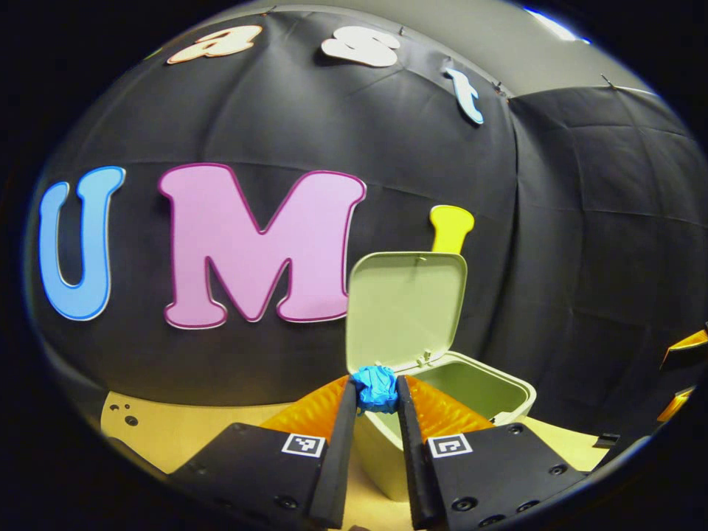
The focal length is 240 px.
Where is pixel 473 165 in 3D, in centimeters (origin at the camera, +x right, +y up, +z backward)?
(33.6, 33.0, -55.8)

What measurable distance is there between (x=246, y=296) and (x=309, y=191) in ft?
0.73

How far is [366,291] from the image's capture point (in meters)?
0.27

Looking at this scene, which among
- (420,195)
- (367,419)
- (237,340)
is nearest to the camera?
(367,419)

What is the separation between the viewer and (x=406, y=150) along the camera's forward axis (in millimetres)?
443

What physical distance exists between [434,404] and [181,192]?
1.337ft

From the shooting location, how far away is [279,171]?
1.130 ft

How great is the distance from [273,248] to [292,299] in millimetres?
106

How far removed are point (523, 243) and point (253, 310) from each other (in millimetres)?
889

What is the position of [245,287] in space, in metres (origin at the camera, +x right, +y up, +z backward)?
(-0.178, -0.040, -0.357)

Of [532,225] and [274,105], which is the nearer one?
[274,105]

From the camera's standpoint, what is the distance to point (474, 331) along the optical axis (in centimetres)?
68.8

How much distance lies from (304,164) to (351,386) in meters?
0.38

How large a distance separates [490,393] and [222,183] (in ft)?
1.79

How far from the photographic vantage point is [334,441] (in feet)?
0.20

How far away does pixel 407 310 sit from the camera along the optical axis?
304 millimetres

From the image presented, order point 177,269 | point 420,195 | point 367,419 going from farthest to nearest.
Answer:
point 420,195, point 177,269, point 367,419

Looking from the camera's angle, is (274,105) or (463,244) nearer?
(274,105)

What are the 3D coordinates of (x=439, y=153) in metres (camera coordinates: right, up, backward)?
(0.200, 0.311, -0.488)

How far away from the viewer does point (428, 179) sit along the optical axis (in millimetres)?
483

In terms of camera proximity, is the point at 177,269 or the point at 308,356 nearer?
the point at 177,269

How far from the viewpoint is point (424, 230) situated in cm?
50.1

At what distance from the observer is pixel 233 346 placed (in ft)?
1.21
